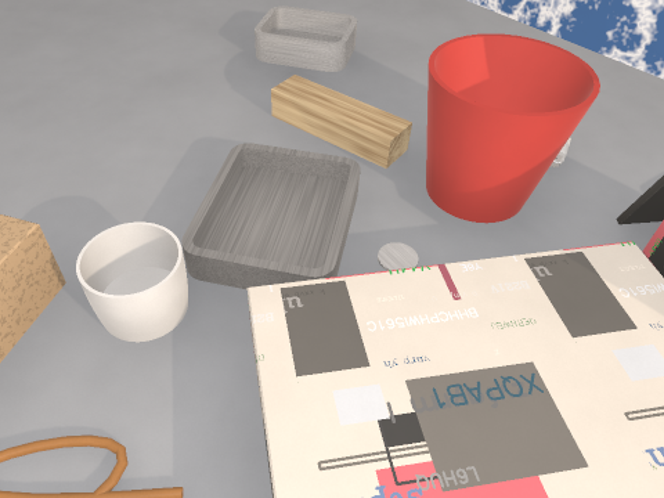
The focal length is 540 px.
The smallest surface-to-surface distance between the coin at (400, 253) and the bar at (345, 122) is 6.9 centimeters.
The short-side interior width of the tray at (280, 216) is 7.0 centimeters.
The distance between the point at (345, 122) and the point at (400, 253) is 10.5 centimeters.
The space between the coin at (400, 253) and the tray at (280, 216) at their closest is 1.9 centimeters.
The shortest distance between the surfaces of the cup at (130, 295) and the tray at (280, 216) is 0.5 centimeters.
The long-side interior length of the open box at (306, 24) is 6.8 centimeters.
